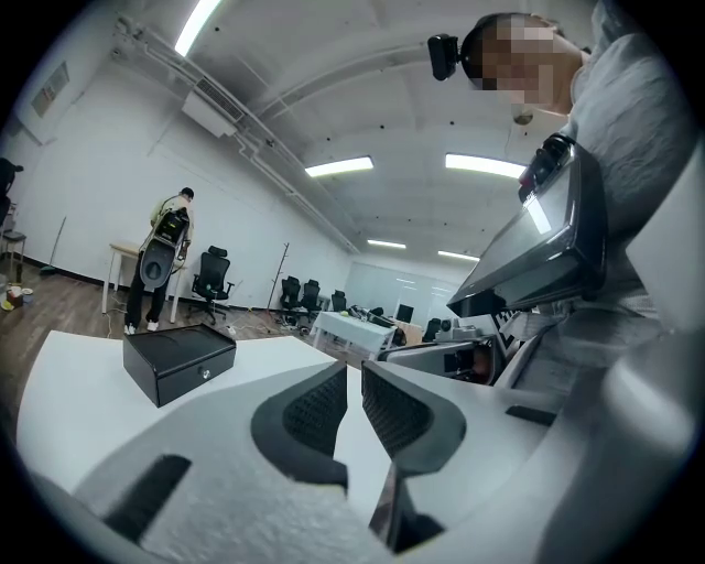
Q: Is pixel (275, 201) out past 5m from the camera?
A: No
Q: Pixel (393, 268) is how far from the camera?
A: Its depth is about 5.83m.
Q: how far between pixel (425, 172) and pixel (405, 288)
A: It comes to 3.67m.
